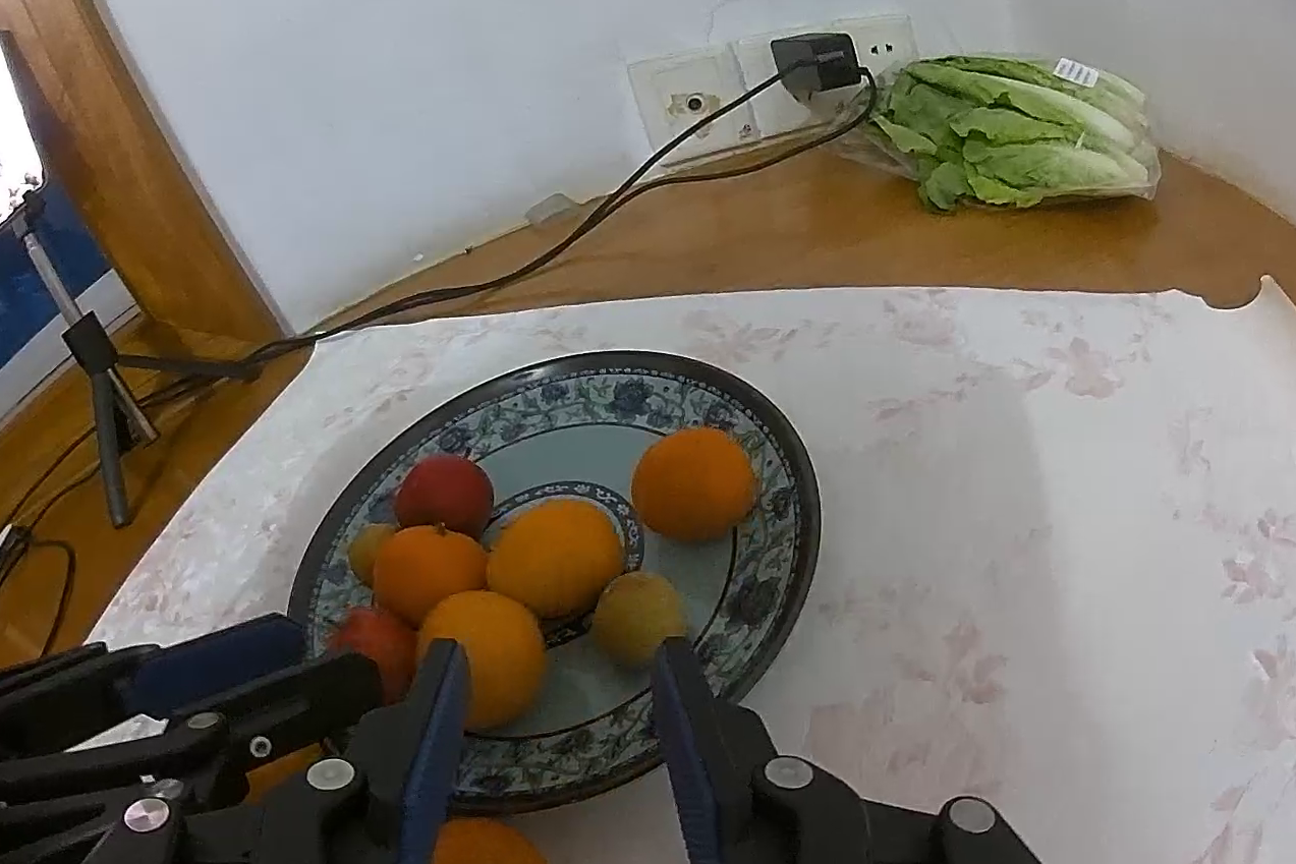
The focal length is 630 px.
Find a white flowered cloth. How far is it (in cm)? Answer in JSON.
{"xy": [1073, 575], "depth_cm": 12.9}
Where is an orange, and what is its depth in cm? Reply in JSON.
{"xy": [485, 656], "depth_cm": 14.4}
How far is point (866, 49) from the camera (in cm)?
38.2
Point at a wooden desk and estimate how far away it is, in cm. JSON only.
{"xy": [768, 239], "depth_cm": 32.0}
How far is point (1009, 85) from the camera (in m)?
0.24
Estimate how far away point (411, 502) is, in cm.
20.0
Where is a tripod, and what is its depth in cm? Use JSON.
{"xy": [105, 367], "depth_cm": 36.9}
